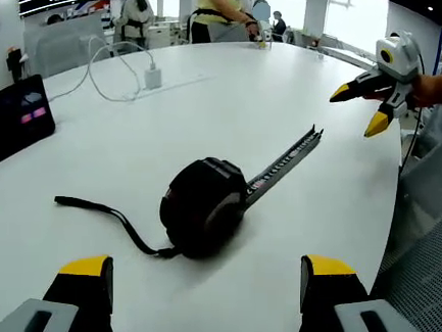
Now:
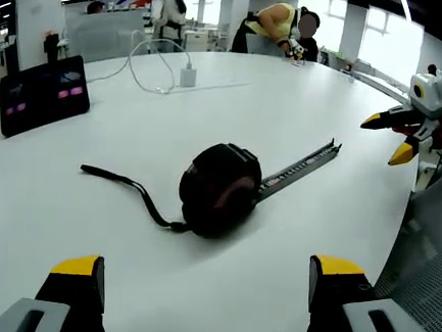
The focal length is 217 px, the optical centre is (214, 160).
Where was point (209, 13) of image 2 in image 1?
[169, 6]
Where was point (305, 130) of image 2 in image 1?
[282, 118]
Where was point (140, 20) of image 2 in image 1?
[100, 23]
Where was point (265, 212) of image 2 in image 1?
[255, 220]
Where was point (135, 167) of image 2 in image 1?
[110, 189]
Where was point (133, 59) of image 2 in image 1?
[93, 67]
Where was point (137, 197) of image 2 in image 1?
[118, 226]
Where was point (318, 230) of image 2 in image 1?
[312, 228]
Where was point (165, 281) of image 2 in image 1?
[165, 312]
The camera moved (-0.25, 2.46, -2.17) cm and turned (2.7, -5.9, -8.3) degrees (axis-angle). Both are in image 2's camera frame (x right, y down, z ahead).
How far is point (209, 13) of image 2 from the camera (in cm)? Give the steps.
Same point in image 1: (169, 6)
Lens distortion: too large to triangulate
Depth ≈ 562.6 cm
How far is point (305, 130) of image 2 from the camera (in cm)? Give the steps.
Same point in image 1: (282, 118)
Lens distortion: too large to triangulate
Depth ≈ 47.9 cm
